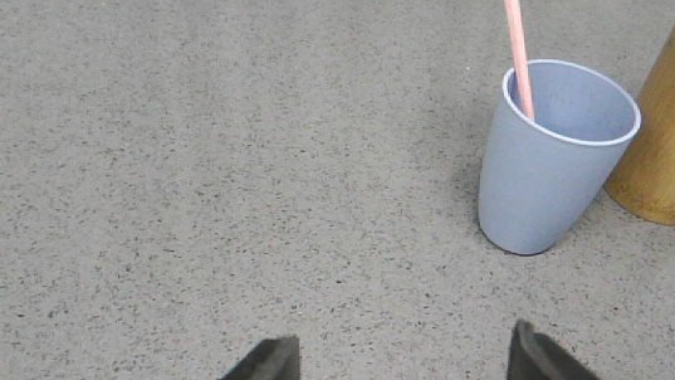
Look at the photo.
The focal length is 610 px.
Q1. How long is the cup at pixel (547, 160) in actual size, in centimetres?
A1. 11.8

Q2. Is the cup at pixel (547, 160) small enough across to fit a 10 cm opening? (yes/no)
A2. yes

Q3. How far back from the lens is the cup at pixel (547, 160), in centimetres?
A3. 32.9

